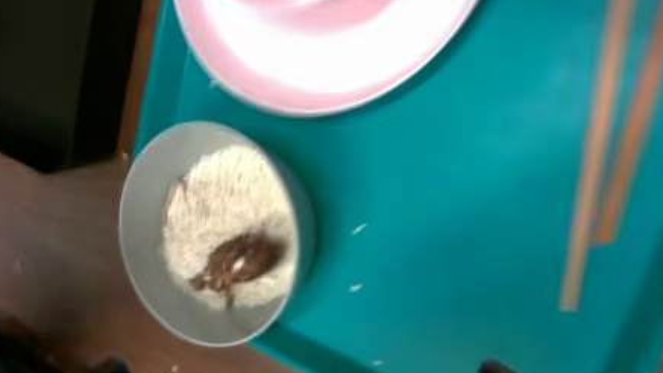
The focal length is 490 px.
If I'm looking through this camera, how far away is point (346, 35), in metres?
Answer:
0.257 m.
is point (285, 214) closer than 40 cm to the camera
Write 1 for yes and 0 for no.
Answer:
1
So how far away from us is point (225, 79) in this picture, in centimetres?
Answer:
27.8 cm.
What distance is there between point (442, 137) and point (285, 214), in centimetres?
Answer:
9.5 cm.
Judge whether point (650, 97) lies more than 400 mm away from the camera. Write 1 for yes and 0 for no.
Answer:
0
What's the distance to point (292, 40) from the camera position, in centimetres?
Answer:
27.2 cm.
